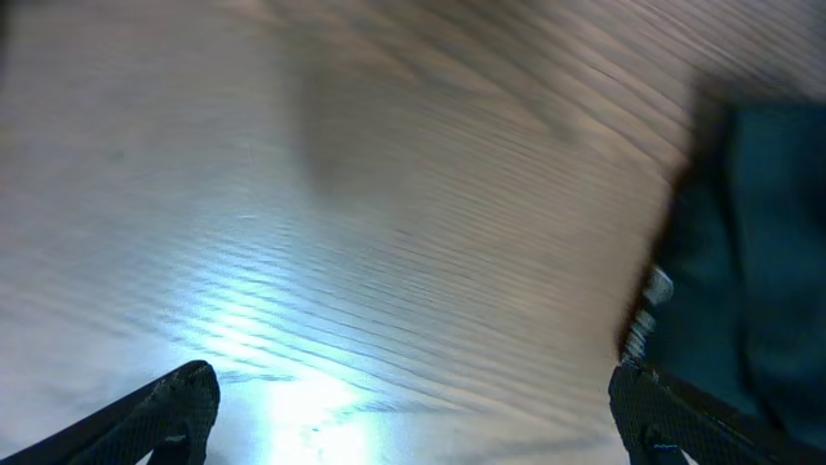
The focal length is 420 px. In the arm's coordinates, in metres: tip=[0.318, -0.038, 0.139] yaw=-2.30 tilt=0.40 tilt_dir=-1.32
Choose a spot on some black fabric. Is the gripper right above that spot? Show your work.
Black fabric: at (736, 340)
Where the gripper would land: (355, 259)
Offset right in the picture ≈ 0.245 m
Offset up in the picture ≈ -0.056 m
Picture right, in the arm's axes = (cos(yaw), sin(yaw)) = (cos(-2.30), sin(-2.30)) = (-0.666, -0.746)
Picture up, in the arm's axes = (-sin(yaw), cos(yaw)) = (0.746, -0.666)
Move = offset right × picture right + offset up × picture up = 0.245 × (-0.666, -0.746) + (-0.056) × (0.746, -0.666) = (-0.205, -0.145) m
New position = tip + move = (0.318, -0.038) + (-0.205, -0.145) = (0.113, -0.183) m
Length of the move = √((-0.205)² + (-0.145)²) = 0.251 m
Lined up (within 0.02 m)? 0.251 ≥ 0.02, so no
